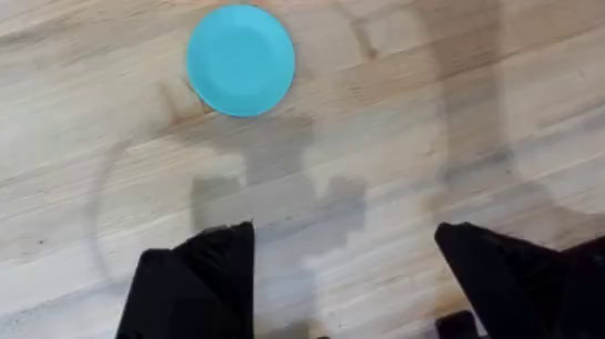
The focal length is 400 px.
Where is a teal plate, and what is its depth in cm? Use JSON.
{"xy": [240, 59], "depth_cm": 43.3}
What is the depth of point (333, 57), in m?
0.446
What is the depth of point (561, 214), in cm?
49.2
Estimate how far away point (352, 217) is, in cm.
46.8
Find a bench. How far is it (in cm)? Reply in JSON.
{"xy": [34, 166], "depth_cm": 43.0}
